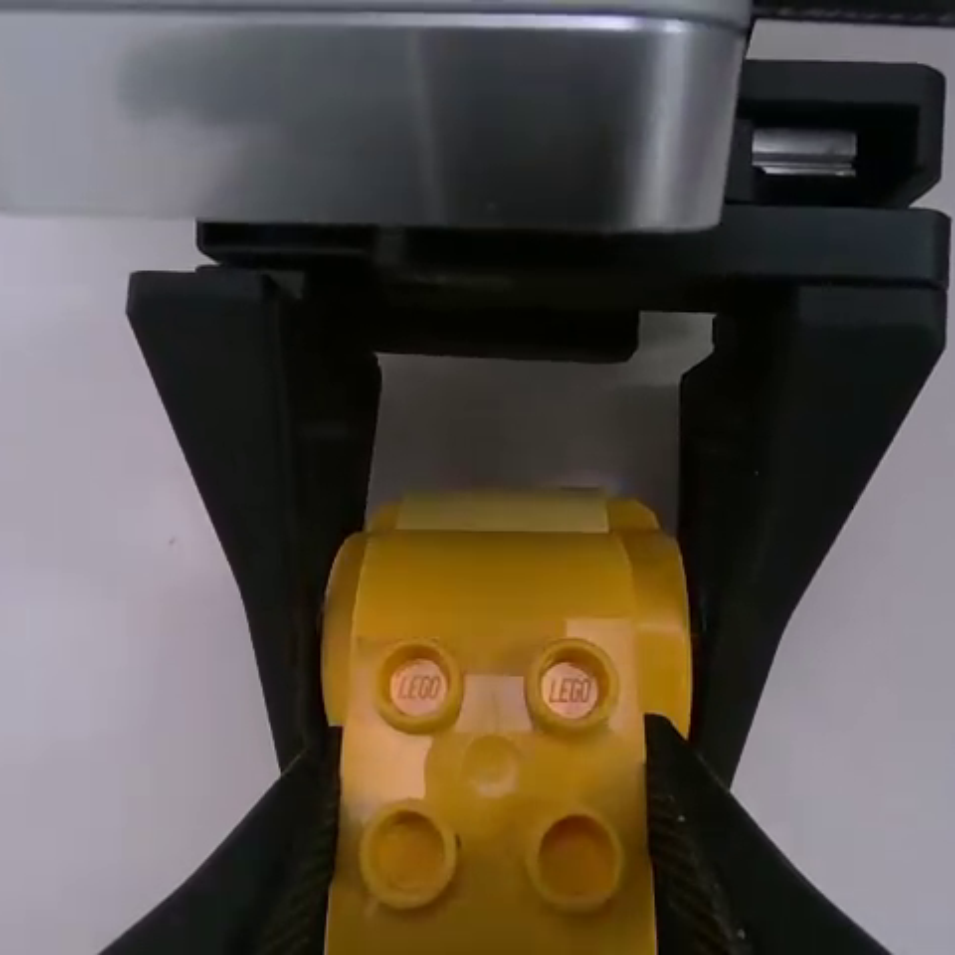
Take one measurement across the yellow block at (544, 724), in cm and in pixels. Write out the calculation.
Actual span ≈ 3.9 cm
Edge pixels: (337, 724), (687, 724)
Span in pixels = 687 − 337 = 350 px
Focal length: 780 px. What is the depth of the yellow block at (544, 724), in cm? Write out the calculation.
Distance = focal length × actual span / span in pixels = 780 × 3.9 / 350 = 8.7 cm
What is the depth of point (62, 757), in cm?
13.8
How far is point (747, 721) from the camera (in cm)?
10.8
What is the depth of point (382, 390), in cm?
16.4
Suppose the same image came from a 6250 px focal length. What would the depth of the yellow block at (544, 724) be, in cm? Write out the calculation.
Distance = focal length × actual span / span in pixels = 6250 × 3.9 / 350 = 69.6 cm
